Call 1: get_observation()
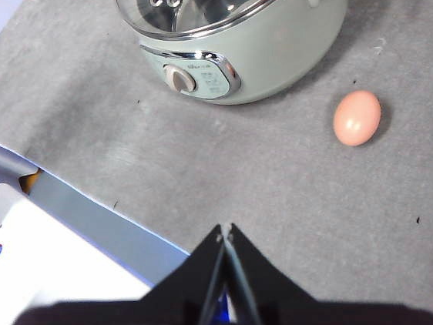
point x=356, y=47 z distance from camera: 40.5 cm
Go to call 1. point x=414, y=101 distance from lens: 35.2 cm
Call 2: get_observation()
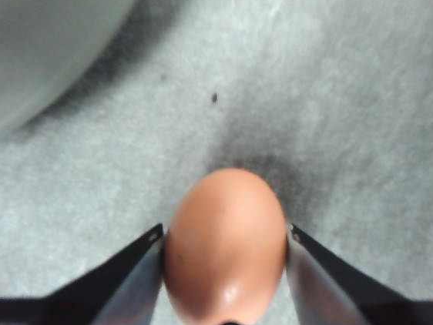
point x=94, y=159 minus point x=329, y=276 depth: 6.3 cm
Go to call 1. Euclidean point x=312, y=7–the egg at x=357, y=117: 11.3 cm
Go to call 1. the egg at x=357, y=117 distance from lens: 33.4 cm
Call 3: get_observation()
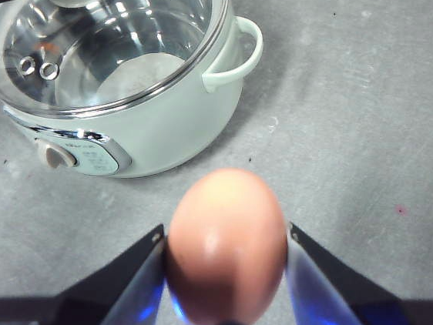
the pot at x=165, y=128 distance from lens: 31.0 cm
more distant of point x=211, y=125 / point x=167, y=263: Point x=211, y=125
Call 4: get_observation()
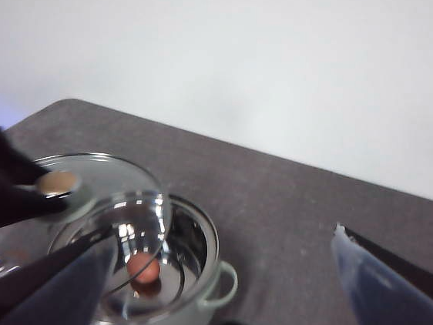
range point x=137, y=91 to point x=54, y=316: 93.2 cm
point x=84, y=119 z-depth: 100.9 cm
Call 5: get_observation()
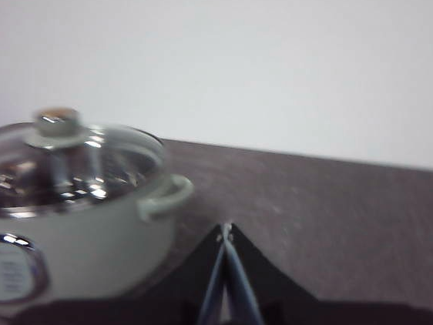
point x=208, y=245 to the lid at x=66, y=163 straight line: 33.6 cm
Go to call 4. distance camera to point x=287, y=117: 82.8 cm
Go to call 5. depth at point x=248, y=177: 69.1 cm
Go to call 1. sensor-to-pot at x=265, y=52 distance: 34.1 cm
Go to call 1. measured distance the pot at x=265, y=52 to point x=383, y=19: 17.1 cm
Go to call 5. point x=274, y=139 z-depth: 81.9 cm
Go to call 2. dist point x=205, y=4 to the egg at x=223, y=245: 10.3 cm
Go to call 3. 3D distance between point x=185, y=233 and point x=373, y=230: 27.8 cm
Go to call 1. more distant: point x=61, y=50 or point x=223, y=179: Point x=61, y=50
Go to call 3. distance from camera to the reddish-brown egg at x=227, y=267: 10.2 cm
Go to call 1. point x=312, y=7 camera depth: 32.7 cm
